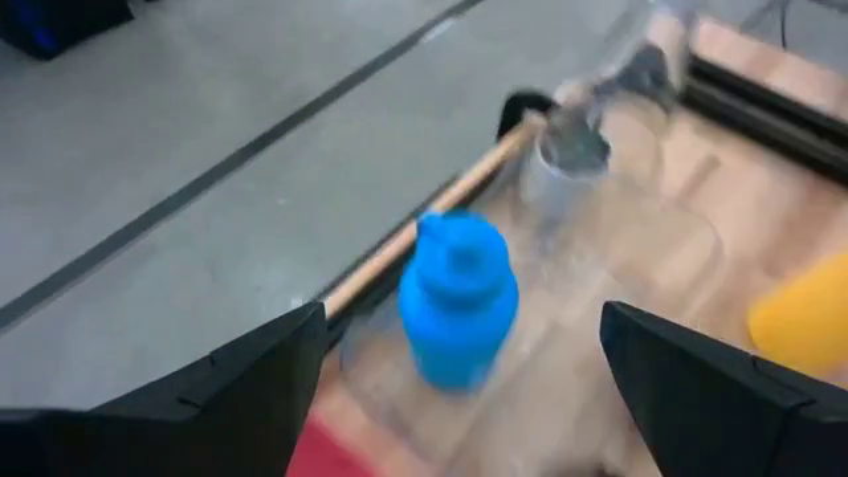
The scene depth at the blue bottle at x=457, y=298 is 8.4 inches.
